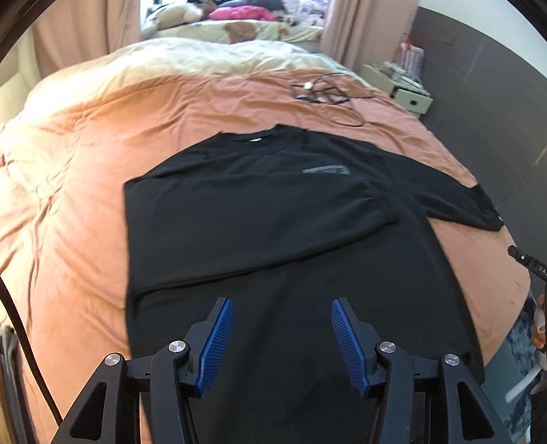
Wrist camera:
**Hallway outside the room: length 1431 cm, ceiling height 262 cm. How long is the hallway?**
The hallway is 1431 cm long.

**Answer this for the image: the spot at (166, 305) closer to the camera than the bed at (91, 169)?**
Yes

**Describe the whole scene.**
A black garment with a long sleeve stretched to the right lies on a bed with a peach-coloured sheet. Two blue-tipped gripper fingers reach in from the bottom, and part of other equipment shows at the right edge. Behind are bunched bedding, pale curtains and a small whitish cabinet.

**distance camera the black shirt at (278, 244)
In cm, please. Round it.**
Approximately 34 cm

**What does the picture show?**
A gripper with blue-tipped fingers is above a black garment spread out on a peach-coloured bed sheet.

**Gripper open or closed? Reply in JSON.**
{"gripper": "open"}

